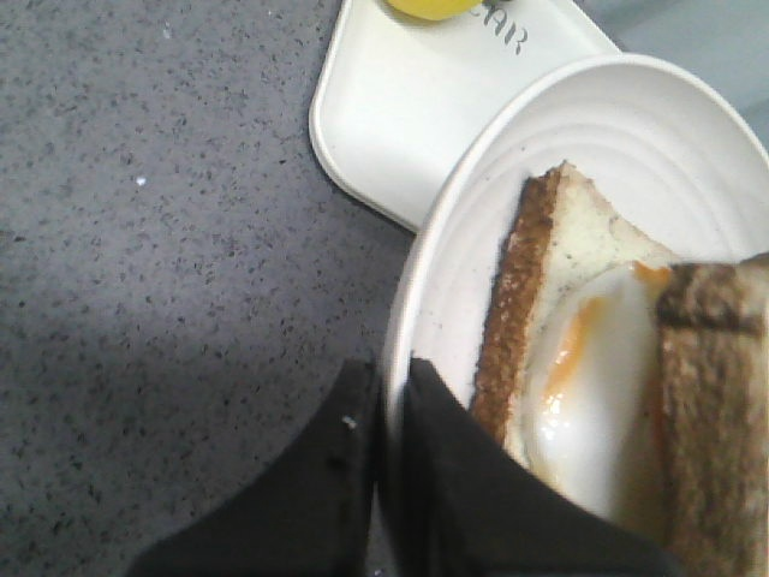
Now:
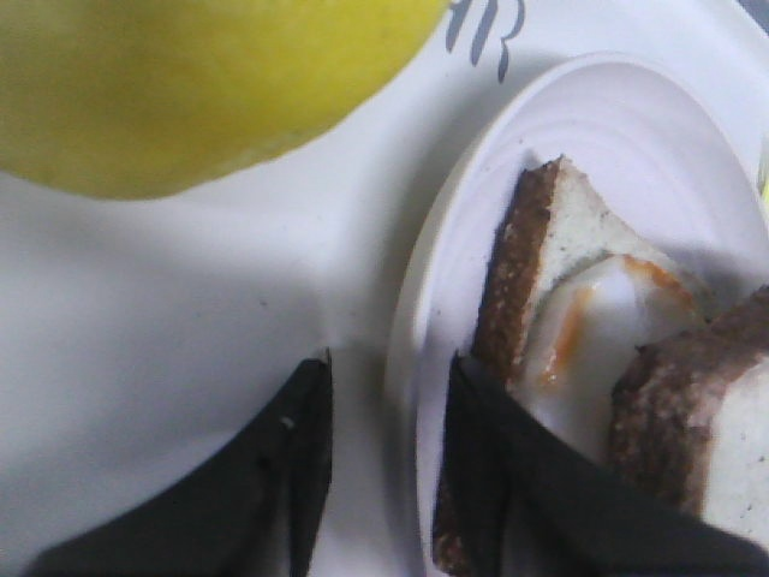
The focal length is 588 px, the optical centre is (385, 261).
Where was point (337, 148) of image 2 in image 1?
[453, 50]
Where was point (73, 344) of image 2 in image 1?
[380, 63]
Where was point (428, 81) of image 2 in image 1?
[486, 45]
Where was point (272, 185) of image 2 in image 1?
[433, 50]
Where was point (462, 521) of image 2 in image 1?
on the gripper
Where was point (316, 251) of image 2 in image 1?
[446, 78]
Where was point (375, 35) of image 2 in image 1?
out of view
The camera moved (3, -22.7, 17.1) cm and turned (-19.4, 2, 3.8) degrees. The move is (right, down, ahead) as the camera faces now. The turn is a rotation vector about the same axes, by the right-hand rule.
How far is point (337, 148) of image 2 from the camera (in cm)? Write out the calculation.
Match in image 1: (453, 50)
Lens distortion: small
Without the rotation = (453, 50) rotated by (19.4, -2, -3.8) degrees = (420, -221)
Parallax in y = -221 - 148 = -369 px
Pixels from centre = -221 - 261 = -482 px
Depth = (focal length * move down - pixels from centre * move ahead) / parallax = (588 * (-22.7) - (-482) * 17.1) / (-369) = (-13347.6 - (-8242.2)) / (-369) = -5105.4 / (-369) = 13.8 cm
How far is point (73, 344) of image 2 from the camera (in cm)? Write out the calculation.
Match in image 1: (380, 63)
Lens distortion: small
Without the rotation = (380, 63) rotated by (19.4, -2, -3.8) degrees = (333, -197)
Parallax in y = -197 - 344 = -541 px
Pixels from centre = -197 - 261 = -458 px
Depth = (focal length * move down - pixels from centre * move ahead) / parallax = (588 * (-22.7) - (-458) * 17.1) / (-541) = (-13347.6 - (-7831.8)) / (-541) = -5515.8 / (-541) = 10.2 cm
